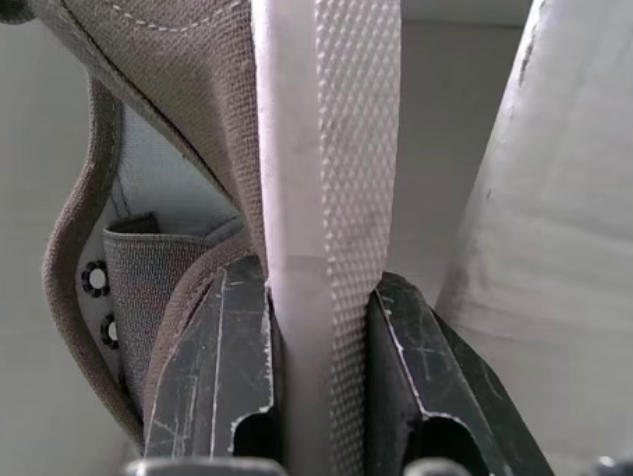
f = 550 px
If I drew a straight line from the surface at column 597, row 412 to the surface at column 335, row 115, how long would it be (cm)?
roughly 8 cm
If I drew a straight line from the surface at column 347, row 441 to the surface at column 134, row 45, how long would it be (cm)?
roughly 7 cm
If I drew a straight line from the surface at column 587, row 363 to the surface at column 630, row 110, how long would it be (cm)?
roughly 5 cm
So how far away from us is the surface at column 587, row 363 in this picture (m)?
roughly 0.11 m
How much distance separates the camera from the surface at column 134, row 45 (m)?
roughly 0.09 m
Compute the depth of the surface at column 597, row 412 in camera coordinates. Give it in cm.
roughly 11 cm
